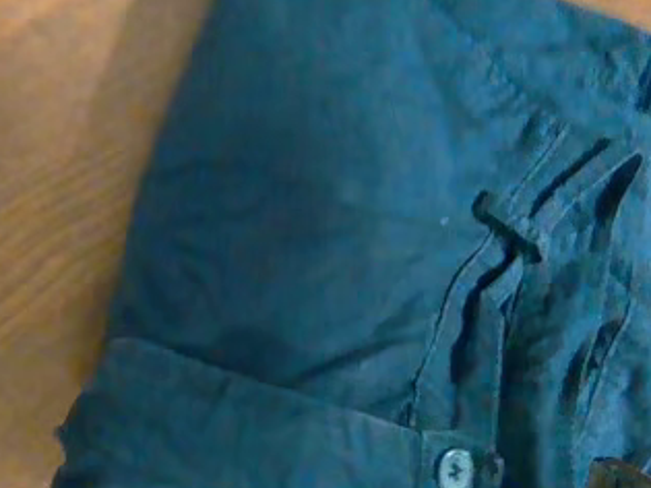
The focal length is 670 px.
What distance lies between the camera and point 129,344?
0.246m

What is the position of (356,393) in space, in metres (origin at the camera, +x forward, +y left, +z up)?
(0.262, -0.011, -0.058)

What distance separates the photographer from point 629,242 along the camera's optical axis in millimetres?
340

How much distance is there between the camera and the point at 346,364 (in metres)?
0.266

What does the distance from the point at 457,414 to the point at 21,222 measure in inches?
7.76

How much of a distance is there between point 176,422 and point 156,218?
0.086 metres

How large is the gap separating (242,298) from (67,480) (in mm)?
95

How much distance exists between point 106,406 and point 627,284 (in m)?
0.244

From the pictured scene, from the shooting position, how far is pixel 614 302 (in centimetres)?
31.6

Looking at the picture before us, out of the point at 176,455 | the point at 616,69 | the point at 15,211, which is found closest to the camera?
the point at 176,455

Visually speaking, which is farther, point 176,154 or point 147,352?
point 176,154

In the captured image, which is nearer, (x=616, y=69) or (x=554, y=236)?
(x=554, y=236)

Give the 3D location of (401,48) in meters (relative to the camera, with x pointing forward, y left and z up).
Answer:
(0.318, -0.034, 0.090)

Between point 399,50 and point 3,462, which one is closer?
point 3,462

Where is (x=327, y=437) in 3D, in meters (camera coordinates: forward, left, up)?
(0.239, 0.000, -0.069)

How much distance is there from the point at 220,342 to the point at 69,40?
0.499 feet

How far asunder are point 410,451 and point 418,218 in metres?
0.101

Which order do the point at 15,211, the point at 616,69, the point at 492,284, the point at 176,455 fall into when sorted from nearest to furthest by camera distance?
1. the point at 176,455
2. the point at 15,211
3. the point at 492,284
4. the point at 616,69

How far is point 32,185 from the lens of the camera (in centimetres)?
27.5

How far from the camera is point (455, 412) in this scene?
0.278 metres

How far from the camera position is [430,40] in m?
0.326

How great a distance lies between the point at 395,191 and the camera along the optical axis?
0.969 ft

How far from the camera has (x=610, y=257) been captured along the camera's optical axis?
0.328 metres
